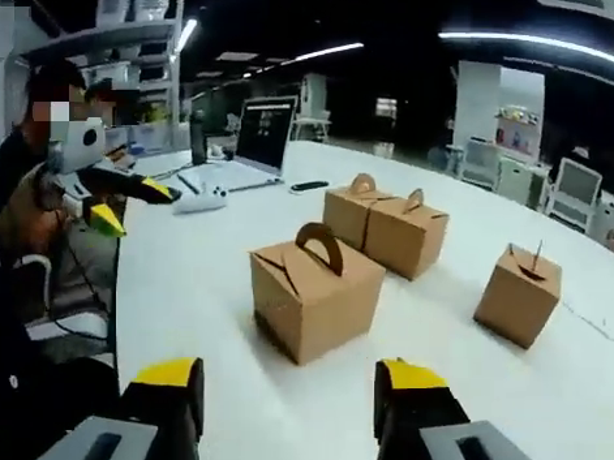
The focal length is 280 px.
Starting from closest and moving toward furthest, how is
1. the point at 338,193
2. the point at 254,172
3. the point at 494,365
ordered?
the point at 494,365 < the point at 338,193 < the point at 254,172

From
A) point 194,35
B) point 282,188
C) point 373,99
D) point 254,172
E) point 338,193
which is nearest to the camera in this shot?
point 338,193

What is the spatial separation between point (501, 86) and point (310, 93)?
3.854 metres

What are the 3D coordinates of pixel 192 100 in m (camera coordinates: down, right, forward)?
(-2.834, -2.452, 5.162)

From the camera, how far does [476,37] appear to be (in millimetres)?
2787

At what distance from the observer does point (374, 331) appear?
0.285m

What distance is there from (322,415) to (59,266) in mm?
910

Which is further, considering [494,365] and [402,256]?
[402,256]

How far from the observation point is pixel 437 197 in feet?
2.511

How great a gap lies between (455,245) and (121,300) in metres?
0.569

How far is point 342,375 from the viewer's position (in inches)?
9.04

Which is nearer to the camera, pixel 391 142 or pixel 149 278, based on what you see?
pixel 149 278

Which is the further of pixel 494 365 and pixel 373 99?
pixel 373 99

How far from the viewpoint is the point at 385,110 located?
4997mm

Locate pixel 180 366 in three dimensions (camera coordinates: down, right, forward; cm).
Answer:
(5.3, -4.8, 8.9)

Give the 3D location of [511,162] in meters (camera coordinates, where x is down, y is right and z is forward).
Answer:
(-0.744, 2.263, 2.353)

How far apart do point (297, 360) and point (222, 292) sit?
0.146 meters

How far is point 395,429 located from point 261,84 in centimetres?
641.0

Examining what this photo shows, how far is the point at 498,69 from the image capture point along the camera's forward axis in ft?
11.243

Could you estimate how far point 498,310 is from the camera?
10.41 inches

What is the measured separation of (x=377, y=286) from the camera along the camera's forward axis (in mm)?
258

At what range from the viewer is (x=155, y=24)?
145.7 centimetres

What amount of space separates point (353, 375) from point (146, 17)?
2.588 metres
